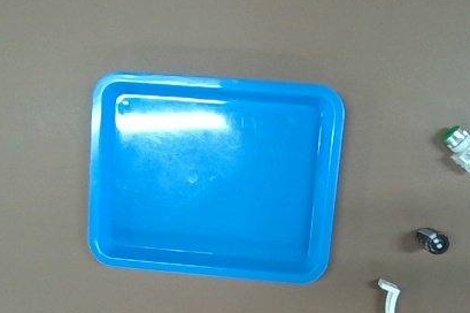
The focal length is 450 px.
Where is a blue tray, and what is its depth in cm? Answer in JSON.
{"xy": [216, 82], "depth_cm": 57.6}
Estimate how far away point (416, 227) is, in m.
0.614
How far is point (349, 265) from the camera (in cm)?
62.8
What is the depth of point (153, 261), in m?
0.617
